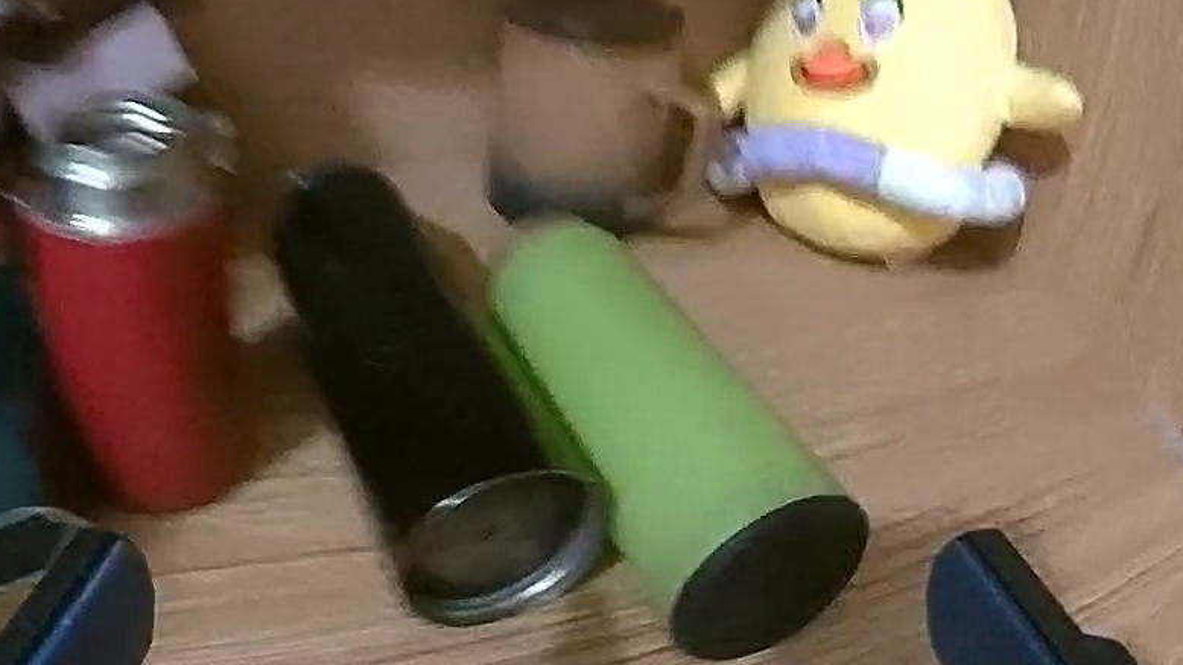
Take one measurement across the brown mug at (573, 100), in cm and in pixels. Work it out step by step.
Physical span ≈ 10.3 cm
Opposite edges: (490, 93), (700, 113)
Span in pixels = √((700 − 490)² + (113 − 93)²) = 211 px
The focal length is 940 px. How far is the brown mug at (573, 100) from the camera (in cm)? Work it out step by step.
Depth = focal length × physical span / span in pixels = 940 × 10.3 / 211 = 45.9 cm
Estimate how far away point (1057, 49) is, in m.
0.444
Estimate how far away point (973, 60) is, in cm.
41.7
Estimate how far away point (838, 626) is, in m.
0.277
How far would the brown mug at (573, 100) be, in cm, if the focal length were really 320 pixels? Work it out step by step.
Depth = focal length × physical span / span in pixels = 320 × 10.3 / 211 = 15.6 cm
